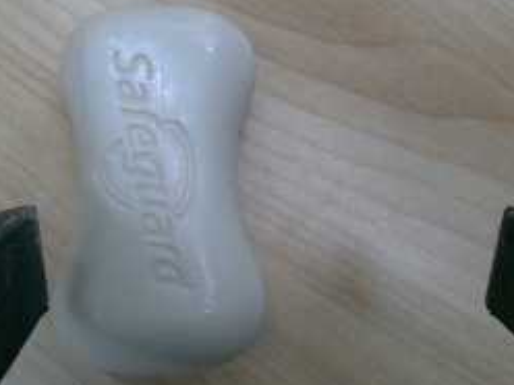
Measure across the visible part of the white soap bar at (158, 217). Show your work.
True size ≈ 8.8 cm
Edge pixels: (158, 7), (158, 373)
Size in the image = 373 − 7 = 366 px
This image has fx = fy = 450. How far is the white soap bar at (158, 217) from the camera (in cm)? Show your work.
Depth = focal length × true size ÷ size in the image = 450 × 8.8 ÷ 366 = 10.8 cm
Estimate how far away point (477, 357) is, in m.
0.128
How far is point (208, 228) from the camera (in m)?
0.103
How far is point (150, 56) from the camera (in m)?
0.106
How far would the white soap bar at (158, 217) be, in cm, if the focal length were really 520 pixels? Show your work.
Depth = focal length × true size ÷ size in the image = 520 × 8.8 ÷ 366 = 12.5 cm
